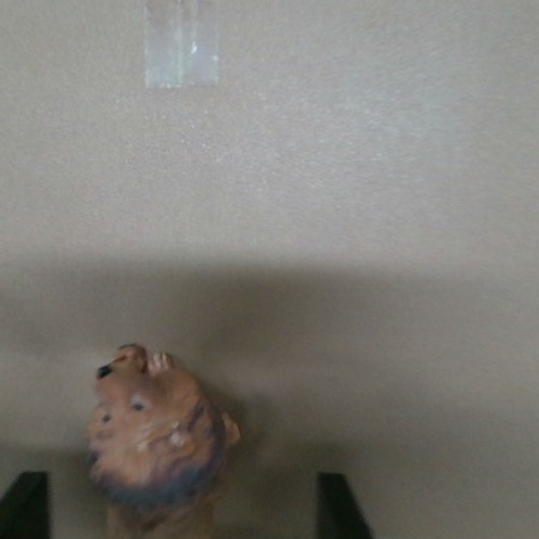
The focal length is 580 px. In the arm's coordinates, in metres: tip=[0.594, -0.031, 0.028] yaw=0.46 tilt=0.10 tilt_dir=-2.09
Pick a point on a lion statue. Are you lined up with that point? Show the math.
Lion statue: at (160, 466)
Going straight down, the gripper lands at: (182, 495)
Gap right in the image ≈ 0.001 m
Gap up in the image ≈ 0.027 m
Image right, in the arm's axes = (cos(yaw), sin(yaw)) = (cos(0.46), sin(0.46)) = (0.896, 0.444)
Image up, in the arm's axes = (-sin(yaw), cos(yaw)) = (-0.444, 0.896)
Move = gap right * image right + gap up * image up = 0.001 * (0.896, 0.444) + 0.027 * (-0.444, 0.896) = (-0.011, 0.025) m
Target = tip + move = (0.594, -0.031) + (-0.011, 0.025) = (0.583, -0.006) m
Length of the move = sqrt((-0.011)^2 + 0.025^2) = 0.027 m
Lined up (within 0.02 m)? 0.027 >= 0.02, so no
